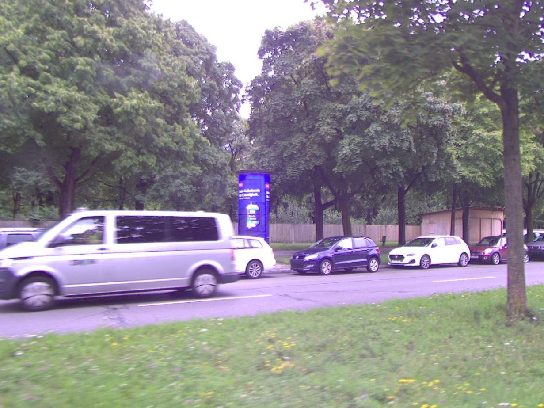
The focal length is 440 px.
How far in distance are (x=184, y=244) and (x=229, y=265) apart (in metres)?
1.20

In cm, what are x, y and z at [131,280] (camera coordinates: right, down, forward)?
(-296, 156, 906)

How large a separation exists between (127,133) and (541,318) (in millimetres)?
15699

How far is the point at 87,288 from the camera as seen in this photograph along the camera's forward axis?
8544 millimetres

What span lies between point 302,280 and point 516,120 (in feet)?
24.5

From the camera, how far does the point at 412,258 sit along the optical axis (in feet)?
62.9

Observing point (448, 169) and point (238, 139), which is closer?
point (448, 169)

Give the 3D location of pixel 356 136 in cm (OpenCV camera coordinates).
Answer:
(347, -266, 1811)

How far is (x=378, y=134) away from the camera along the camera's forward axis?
58.2ft

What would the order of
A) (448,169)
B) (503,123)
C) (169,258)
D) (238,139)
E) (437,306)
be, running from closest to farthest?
1. (503,123)
2. (437,306)
3. (169,258)
4. (448,169)
5. (238,139)

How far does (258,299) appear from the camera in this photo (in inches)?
358

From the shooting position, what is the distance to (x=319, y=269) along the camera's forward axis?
1608cm

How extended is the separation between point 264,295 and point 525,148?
69.3 feet

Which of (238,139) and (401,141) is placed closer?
(401,141)

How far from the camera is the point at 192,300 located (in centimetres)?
925

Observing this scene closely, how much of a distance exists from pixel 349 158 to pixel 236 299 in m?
10.8

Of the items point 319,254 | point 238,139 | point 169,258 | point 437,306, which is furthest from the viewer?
point 238,139

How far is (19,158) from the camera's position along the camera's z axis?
70.0ft

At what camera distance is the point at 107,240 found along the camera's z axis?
8.87 meters

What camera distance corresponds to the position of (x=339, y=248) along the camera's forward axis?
657 inches

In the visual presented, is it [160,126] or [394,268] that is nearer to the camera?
[394,268]

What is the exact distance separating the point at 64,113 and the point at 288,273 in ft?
31.2

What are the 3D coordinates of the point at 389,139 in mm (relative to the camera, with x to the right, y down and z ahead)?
(4819, -2540, 17945)
